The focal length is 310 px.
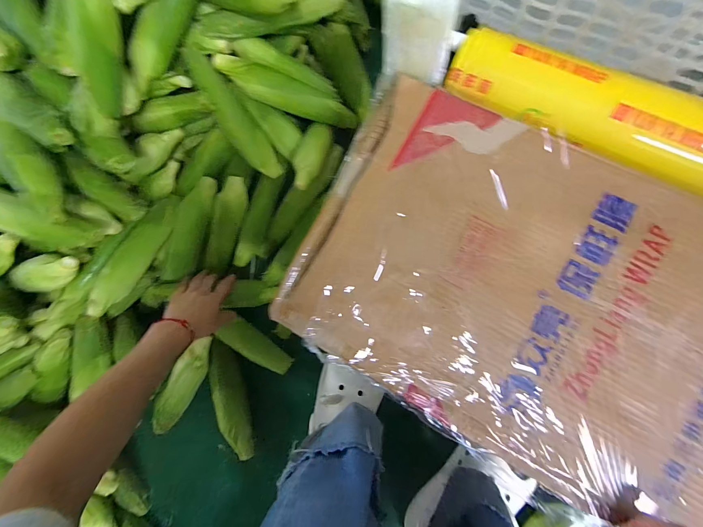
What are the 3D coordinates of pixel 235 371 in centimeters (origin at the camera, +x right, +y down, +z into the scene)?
(-22.5, 20.9, 59.3)

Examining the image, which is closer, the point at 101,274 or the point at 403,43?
the point at 403,43

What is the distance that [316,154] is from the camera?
0.542 meters

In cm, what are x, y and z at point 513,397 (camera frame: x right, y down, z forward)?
(16.0, 13.3, 30.4)

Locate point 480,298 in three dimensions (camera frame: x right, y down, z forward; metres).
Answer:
(0.134, 0.037, 0.320)

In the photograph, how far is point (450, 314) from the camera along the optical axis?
318mm

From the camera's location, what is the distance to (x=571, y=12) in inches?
13.70

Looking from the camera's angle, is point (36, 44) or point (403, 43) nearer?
point (403, 43)

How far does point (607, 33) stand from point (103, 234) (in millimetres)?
717

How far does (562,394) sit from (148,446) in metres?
0.739

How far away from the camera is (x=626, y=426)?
0.949ft

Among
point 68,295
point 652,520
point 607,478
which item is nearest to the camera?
point 652,520

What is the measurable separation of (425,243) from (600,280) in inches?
6.90

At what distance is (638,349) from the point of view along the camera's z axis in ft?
0.971

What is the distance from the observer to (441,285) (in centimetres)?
32.2

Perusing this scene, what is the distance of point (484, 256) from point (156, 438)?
2.351 ft

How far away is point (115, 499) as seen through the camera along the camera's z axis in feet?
1.848

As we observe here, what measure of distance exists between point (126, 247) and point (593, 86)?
0.700 metres

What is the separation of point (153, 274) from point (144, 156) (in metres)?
0.209

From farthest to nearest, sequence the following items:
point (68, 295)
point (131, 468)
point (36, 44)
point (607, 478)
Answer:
point (131, 468)
point (68, 295)
point (36, 44)
point (607, 478)

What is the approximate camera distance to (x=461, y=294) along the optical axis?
32.1cm

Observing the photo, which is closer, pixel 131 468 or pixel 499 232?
pixel 499 232

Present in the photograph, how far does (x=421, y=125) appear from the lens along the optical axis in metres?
0.340
